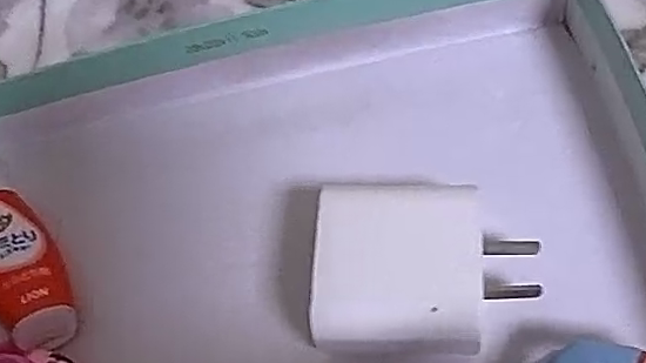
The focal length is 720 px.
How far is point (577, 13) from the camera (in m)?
0.21
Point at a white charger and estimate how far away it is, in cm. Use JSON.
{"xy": [401, 254], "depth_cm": 17.3}
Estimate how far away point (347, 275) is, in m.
0.17
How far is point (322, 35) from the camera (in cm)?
22.8
